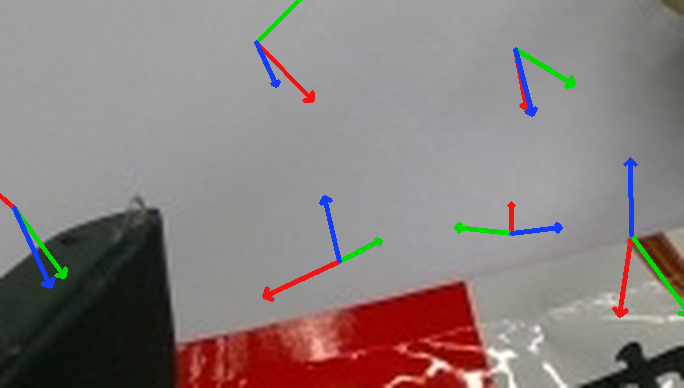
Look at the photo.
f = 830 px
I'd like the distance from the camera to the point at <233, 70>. 222 mm.
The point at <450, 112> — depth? 203 mm.
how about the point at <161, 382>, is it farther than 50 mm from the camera Yes.
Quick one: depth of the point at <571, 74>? 204 mm.
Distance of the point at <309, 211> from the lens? 193 mm.
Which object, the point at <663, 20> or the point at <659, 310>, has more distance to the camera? The point at <663, 20>.
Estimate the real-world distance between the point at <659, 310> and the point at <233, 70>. 125 mm.
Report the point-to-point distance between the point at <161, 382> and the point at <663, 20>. 168 mm.
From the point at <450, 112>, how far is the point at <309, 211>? 43 mm.
